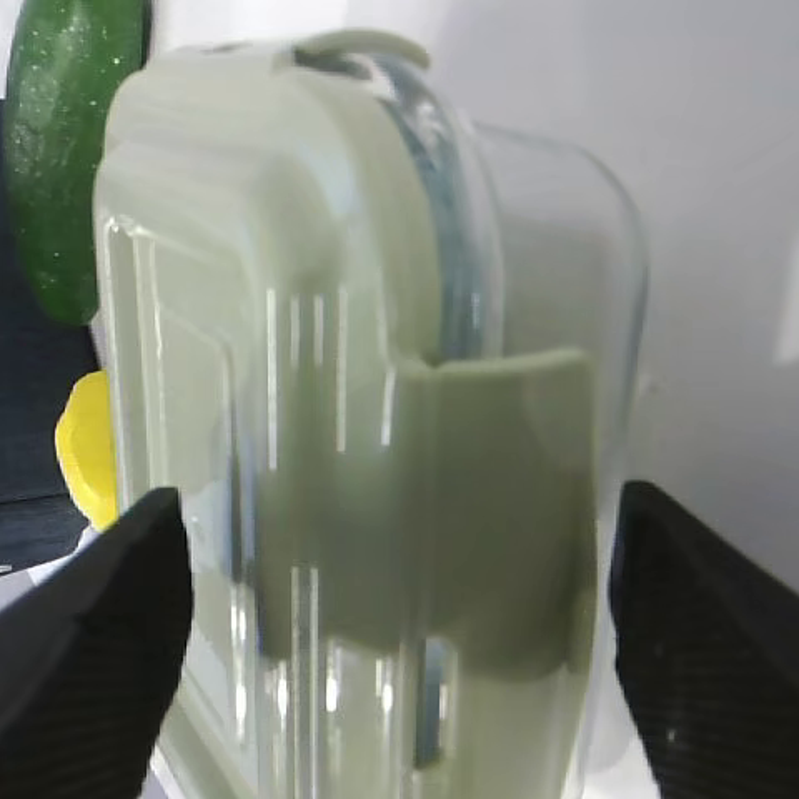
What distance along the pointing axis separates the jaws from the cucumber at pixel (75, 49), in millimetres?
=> 193 mm
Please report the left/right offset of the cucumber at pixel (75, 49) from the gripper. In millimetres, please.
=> 101 mm to the left
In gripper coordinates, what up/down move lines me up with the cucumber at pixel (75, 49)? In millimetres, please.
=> 57 mm up
